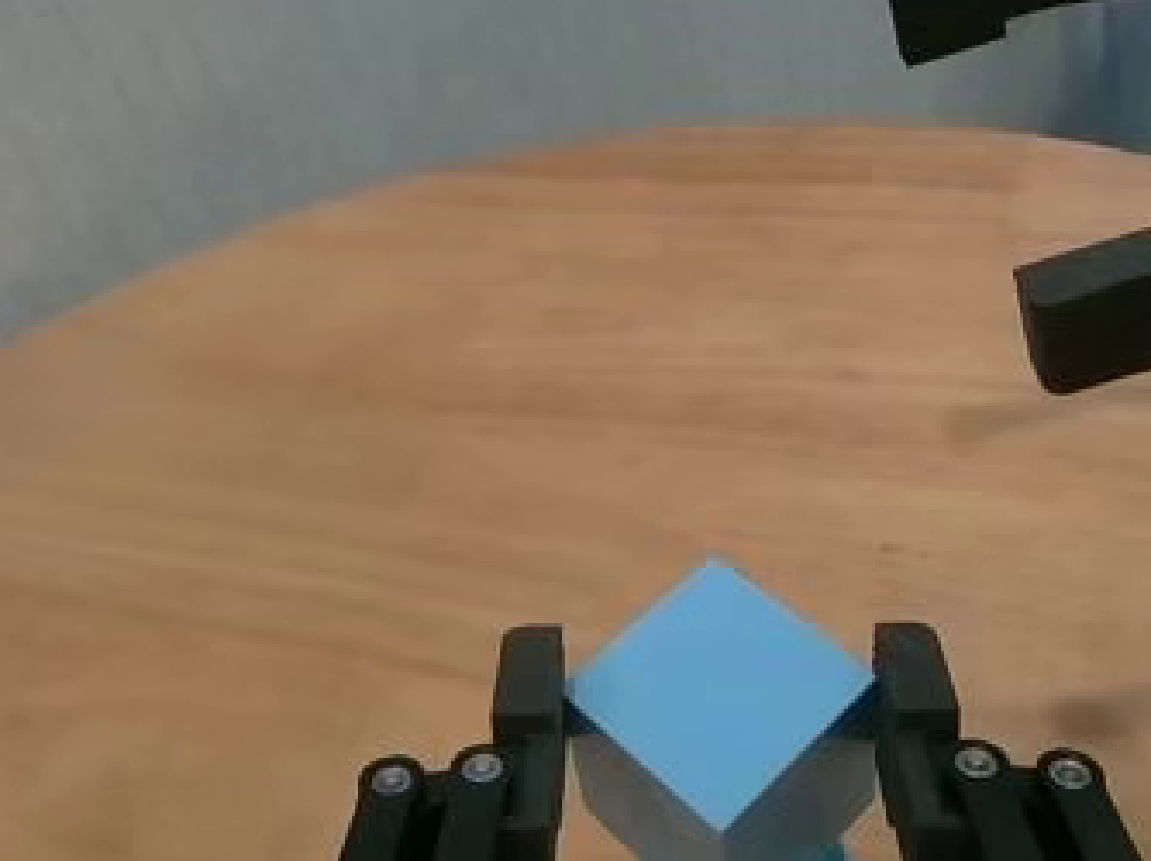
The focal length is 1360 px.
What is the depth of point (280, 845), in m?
0.28
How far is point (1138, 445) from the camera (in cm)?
32.0
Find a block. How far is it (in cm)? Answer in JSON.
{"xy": [725, 714], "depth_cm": 16.0}
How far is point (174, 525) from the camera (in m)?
0.37
